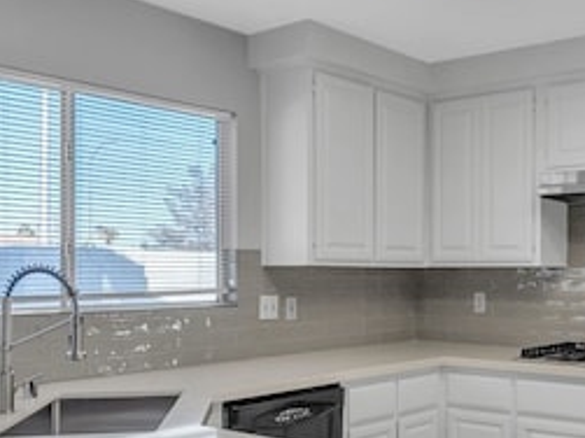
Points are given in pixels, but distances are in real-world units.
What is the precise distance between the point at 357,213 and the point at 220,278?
72cm

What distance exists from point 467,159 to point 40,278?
216 centimetres

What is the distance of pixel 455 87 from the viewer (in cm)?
418

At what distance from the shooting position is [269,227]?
152 inches

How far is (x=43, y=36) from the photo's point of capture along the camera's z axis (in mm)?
3142

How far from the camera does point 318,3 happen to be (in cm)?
335

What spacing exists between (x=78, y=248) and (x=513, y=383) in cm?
190

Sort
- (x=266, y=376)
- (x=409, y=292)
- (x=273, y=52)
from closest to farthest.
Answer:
(x=266, y=376)
(x=273, y=52)
(x=409, y=292)

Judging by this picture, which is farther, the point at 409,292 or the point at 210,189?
the point at 409,292

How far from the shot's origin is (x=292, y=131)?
3.78 m

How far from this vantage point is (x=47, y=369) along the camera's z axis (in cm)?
307

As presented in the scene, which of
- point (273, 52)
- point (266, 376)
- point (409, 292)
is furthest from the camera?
point (409, 292)

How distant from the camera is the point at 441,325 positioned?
4.62 m

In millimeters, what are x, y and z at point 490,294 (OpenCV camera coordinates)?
(1113, 425, 4399)

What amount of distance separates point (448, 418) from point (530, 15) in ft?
6.06

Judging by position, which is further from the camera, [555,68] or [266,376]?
[555,68]

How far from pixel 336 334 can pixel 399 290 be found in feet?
2.02

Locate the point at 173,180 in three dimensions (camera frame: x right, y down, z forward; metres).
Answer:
(-0.50, -0.16, 3.61)

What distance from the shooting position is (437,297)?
184 inches

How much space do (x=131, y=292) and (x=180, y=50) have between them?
1.05m

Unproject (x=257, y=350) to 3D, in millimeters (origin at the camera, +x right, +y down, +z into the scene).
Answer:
(-153, 621, 3806)

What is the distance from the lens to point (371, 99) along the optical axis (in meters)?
4.01
